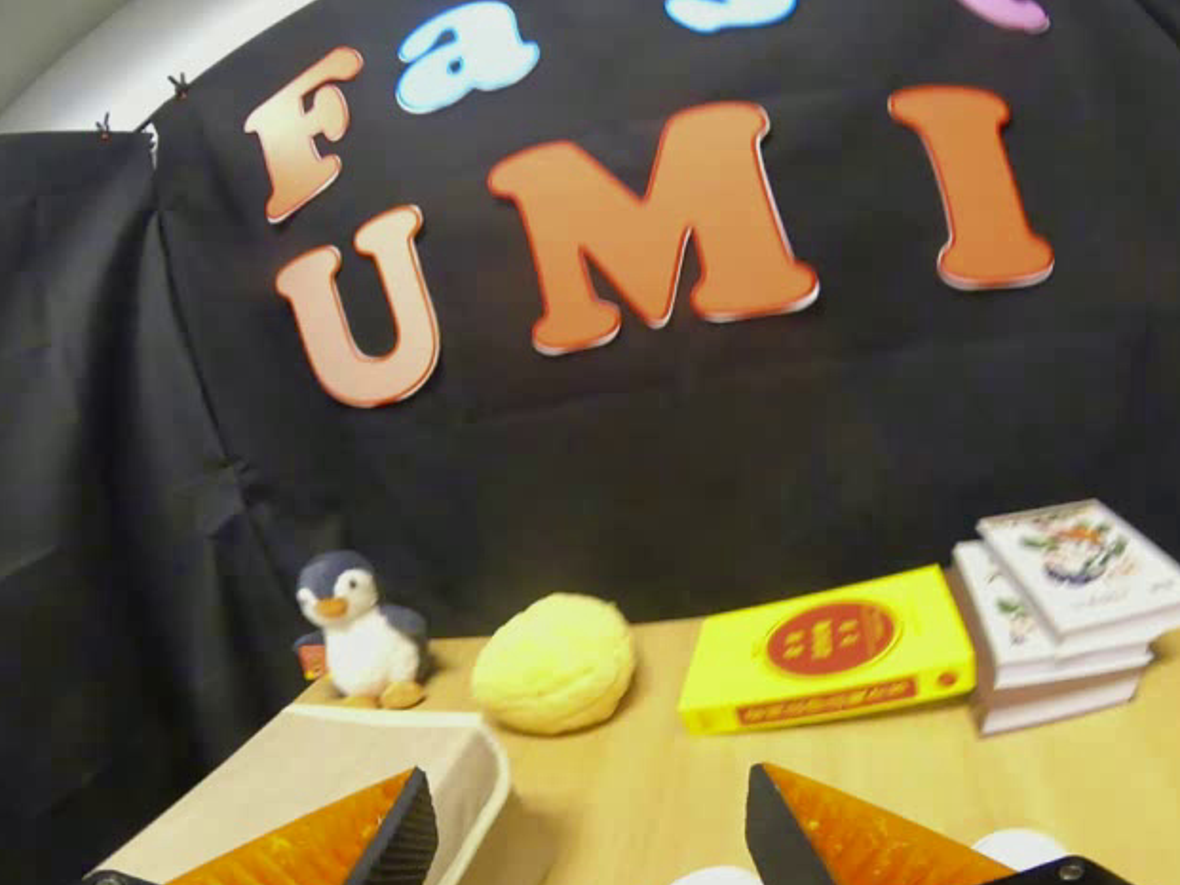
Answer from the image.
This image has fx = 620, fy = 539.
Which direction, right or left, gets the yellow carton seen at column 859, row 648 over to the plush penguin?
=> Left
Is the measured width of the yellow bun-shaped cushion seen at column 555, row 667 below 34 cm?
=> Yep
When the yellow carton seen at column 859, row 648 is moved to the yellow bun-shaped cushion seen at column 555, row 667, does it go right or left in the photo?
=> Left
